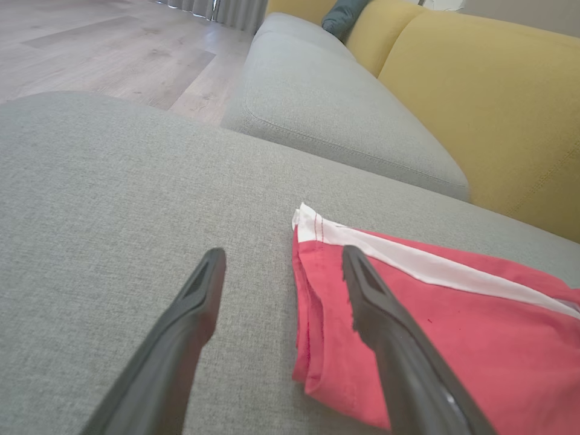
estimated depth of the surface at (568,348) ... 0.208 metres
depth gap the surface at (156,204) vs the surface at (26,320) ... 0.085 metres
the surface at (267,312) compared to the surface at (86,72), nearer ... the surface at (267,312)
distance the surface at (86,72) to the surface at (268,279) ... 1.473 metres
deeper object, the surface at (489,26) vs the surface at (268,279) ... the surface at (489,26)
